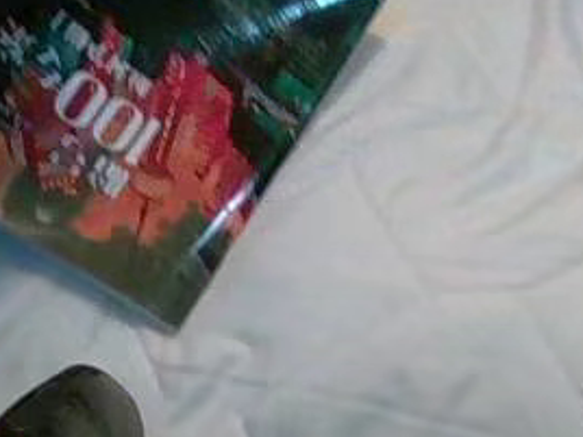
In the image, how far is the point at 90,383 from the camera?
0.308 ft

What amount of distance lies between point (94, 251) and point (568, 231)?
198 mm

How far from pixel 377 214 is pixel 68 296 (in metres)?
0.140

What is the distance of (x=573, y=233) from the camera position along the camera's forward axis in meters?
0.363

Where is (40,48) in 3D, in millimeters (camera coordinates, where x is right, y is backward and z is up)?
(-105, -383, 70)

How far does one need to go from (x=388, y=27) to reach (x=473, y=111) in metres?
0.085

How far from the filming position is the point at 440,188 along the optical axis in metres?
0.391

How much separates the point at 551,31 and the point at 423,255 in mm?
162

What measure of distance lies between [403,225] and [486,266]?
0.133ft

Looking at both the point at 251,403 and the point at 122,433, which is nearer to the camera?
the point at 122,433

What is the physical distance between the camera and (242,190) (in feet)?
1.308

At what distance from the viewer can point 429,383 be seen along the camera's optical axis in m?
0.344

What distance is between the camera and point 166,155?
0.395m

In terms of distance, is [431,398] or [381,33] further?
[381,33]

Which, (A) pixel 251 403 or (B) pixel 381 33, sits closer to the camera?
(A) pixel 251 403

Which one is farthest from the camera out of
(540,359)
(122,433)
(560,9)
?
(560,9)

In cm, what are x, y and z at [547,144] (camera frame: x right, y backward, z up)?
(11.4, -40.0, 3.2)

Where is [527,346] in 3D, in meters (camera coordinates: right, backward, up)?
(0.093, -0.341, -0.051)

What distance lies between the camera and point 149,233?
0.383 meters

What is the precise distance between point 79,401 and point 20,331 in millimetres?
313

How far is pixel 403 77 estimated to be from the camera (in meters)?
0.450

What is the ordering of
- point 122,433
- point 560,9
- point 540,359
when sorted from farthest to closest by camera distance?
point 560,9 > point 540,359 > point 122,433

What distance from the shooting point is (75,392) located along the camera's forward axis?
89 millimetres
